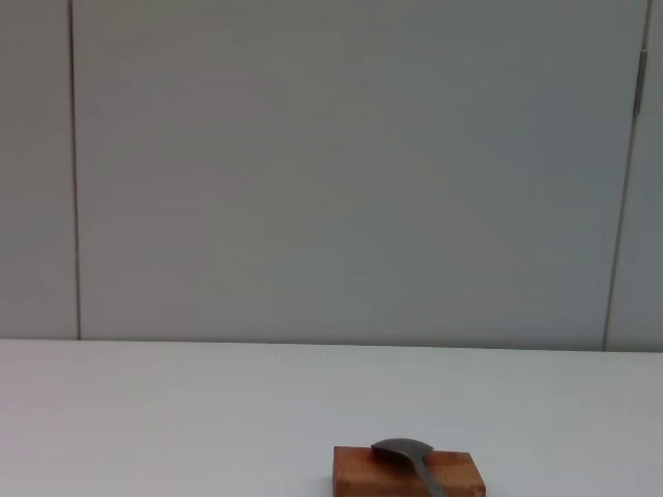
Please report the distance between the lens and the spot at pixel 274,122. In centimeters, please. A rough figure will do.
44cm
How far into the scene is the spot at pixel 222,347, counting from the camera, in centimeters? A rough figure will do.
46cm
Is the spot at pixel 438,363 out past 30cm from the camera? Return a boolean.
true
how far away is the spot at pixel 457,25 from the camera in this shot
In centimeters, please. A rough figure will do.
44cm
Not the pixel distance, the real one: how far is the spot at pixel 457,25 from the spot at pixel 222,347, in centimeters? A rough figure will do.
28cm
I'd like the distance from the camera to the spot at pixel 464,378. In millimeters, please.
419mm
